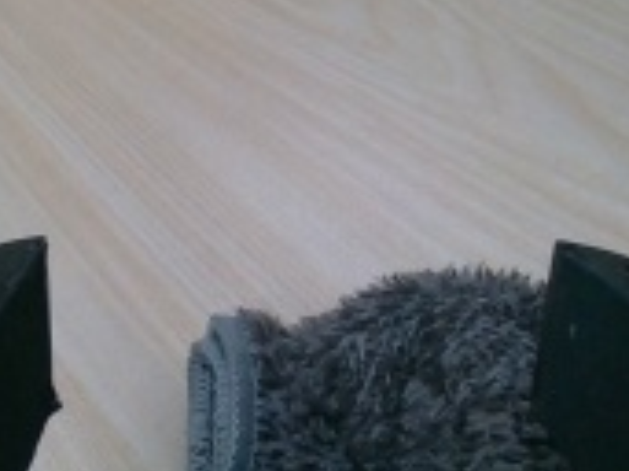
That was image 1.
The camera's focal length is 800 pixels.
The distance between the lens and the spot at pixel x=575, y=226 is 19.0 centimetres.
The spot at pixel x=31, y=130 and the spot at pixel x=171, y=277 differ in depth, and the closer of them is the spot at pixel x=171, y=277.
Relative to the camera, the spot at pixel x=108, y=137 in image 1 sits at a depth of 21.6 centimetres.
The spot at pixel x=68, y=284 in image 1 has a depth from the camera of 18.3 centimetres.
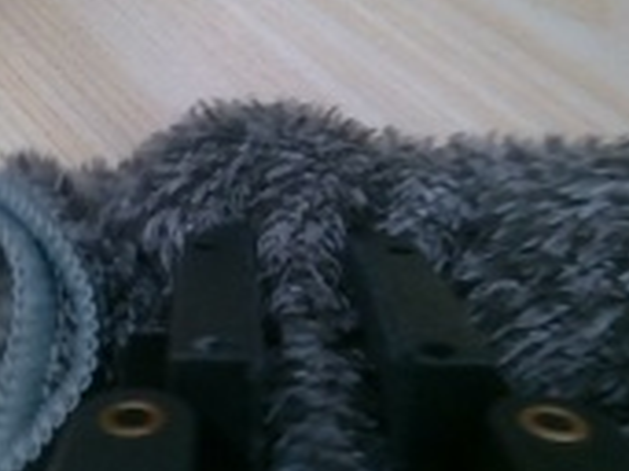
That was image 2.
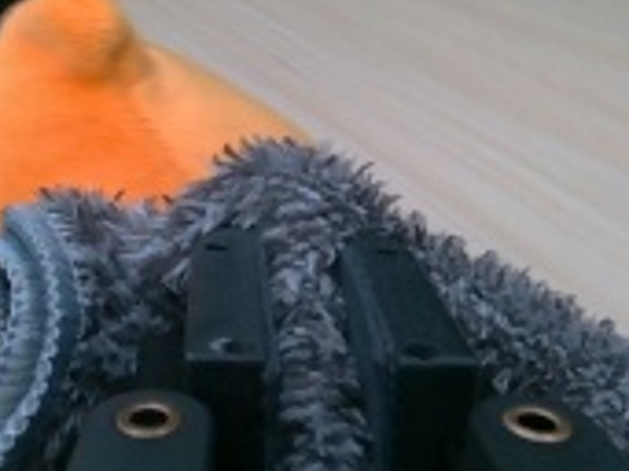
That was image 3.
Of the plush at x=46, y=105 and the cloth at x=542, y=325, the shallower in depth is the cloth.
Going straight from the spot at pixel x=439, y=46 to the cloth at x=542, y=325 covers 44.1 centimetres.
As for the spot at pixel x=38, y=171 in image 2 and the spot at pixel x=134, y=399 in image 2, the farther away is the spot at pixel x=38, y=171 in image 2.
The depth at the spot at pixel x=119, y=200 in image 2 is 9.7 centimetres.
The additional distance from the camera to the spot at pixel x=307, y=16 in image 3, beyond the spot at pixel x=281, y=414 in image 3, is 48.0 centimetres.
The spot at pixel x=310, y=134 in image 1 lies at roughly 21.3 centimetres from the camera.
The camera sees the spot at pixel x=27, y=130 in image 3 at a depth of 13.5 centimetres.
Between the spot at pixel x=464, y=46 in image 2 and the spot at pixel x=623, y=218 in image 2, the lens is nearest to the spot at pixel x=623, y=218 in image 2.
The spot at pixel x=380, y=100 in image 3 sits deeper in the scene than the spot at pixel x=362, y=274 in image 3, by 37.3 centimetres.
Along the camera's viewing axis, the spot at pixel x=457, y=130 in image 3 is 43.5 centimetres out.
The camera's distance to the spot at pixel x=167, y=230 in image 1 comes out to 19.4 centimetres.
